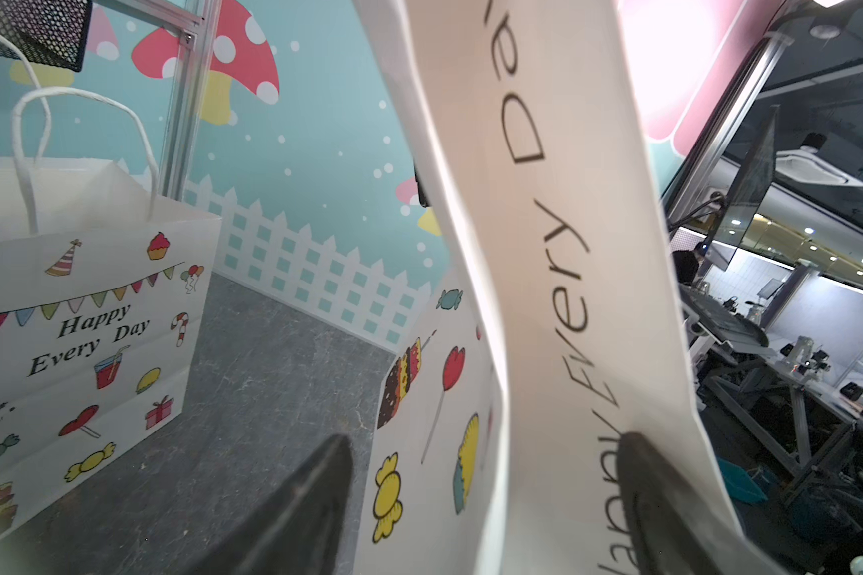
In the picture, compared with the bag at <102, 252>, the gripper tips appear lower.
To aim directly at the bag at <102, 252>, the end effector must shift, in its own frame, down.
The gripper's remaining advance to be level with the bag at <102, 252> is 19.1 centimetres.
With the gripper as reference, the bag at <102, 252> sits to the left.
